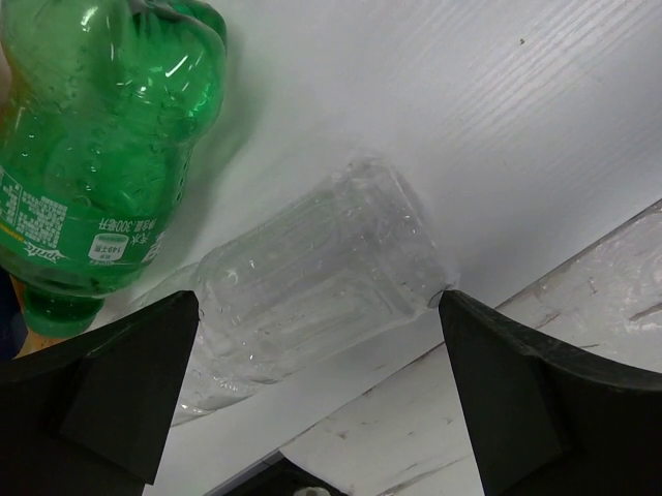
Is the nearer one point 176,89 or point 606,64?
point 176,89

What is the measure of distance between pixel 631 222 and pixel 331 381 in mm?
175

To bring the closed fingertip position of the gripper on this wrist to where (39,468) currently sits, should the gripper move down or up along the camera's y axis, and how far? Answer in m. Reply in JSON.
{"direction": "down", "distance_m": 0.022}

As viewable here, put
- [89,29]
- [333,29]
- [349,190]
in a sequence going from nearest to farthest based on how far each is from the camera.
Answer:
[89,29]
[333,29]
[349,190]

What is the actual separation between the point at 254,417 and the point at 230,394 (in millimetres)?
28

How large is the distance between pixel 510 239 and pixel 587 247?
36mm

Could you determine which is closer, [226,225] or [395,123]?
[395,123]

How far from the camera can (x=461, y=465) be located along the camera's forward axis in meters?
0.28

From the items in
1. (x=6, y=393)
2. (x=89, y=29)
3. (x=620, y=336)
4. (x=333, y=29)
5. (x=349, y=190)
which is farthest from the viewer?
(x=620, y=336)

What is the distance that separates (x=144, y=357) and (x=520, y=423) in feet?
0.31

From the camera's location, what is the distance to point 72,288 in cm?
15.1

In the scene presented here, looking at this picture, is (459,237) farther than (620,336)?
No

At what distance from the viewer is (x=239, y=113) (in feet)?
0.54

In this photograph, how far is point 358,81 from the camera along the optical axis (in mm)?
155

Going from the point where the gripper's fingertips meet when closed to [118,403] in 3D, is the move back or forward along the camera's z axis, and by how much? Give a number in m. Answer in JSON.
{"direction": "back", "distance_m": 0.054}

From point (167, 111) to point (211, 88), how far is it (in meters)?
0.01

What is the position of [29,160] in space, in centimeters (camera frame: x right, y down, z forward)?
(-9.2, -2.8, 12.1)

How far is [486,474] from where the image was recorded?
0.11 metres

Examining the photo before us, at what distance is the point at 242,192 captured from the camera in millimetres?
183

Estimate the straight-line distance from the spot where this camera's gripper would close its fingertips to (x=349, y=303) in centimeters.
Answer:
6.3

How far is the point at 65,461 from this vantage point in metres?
0.08

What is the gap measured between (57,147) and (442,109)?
133mm

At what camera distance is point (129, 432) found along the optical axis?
3.97 inches

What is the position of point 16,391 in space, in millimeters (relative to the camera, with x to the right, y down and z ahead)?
(-52, 22, 66)

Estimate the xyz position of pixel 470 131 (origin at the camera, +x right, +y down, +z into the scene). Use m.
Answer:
(0.055, -0.049, 0.163)

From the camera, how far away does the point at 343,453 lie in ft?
0.92

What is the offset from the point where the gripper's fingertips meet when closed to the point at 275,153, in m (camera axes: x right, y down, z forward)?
(-0.019, -0.059, 0.023)
